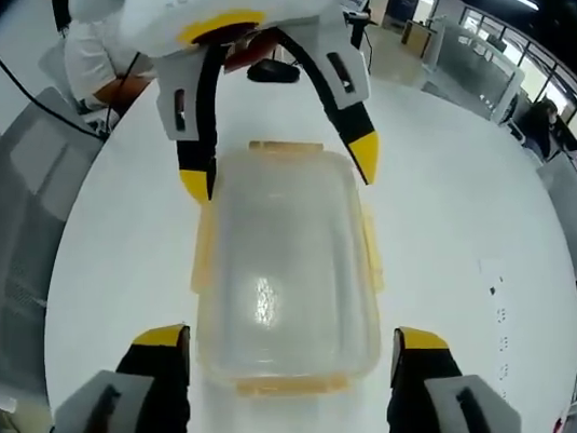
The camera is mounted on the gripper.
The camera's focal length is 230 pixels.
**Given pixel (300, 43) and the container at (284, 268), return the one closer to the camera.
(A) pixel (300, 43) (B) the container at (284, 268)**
A

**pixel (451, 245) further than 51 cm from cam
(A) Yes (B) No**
B

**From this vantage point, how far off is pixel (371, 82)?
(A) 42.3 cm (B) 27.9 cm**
A

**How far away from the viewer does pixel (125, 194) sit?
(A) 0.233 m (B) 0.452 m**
A

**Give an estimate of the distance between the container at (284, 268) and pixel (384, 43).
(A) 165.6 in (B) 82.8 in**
A

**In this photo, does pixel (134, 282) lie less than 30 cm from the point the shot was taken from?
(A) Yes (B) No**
A

